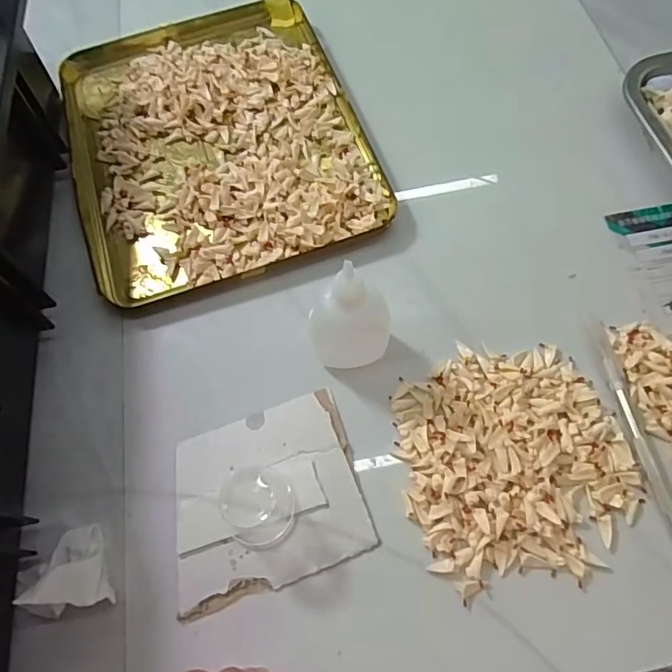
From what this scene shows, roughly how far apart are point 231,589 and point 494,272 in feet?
0.794

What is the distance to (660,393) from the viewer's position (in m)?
0.293

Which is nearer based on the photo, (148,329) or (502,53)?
(148,329)

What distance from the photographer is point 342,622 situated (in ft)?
0.868

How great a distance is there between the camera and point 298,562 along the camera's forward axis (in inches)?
10.69

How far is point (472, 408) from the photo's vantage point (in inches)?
11.65

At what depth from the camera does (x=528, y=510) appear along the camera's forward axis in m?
0.269

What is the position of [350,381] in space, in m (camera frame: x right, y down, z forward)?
(0.008, 0.027, 0.311)

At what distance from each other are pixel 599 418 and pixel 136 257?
0.991 ft

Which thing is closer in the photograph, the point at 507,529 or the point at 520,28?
the point at 507,529

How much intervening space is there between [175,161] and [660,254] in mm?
341

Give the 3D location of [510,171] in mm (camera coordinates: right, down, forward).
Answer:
(127, -120, 374)

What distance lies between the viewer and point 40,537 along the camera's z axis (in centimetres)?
28.0

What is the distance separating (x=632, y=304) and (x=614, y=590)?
0.549 ft

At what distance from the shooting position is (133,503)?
288 mm

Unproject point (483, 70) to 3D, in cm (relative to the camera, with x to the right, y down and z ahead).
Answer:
(12.2, -22.0, 42.2)

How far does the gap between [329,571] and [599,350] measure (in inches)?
7.75

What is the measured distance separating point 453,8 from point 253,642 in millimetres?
514

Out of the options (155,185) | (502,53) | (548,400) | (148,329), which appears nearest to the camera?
(548,400)

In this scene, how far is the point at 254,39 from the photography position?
0.418m

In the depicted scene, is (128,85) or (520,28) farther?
(520,28)

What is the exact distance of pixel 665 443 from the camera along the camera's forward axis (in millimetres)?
288

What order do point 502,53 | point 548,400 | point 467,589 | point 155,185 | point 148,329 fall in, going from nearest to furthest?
point 467,589, point 548,400, point 148,329, point 155,185, point 502,53
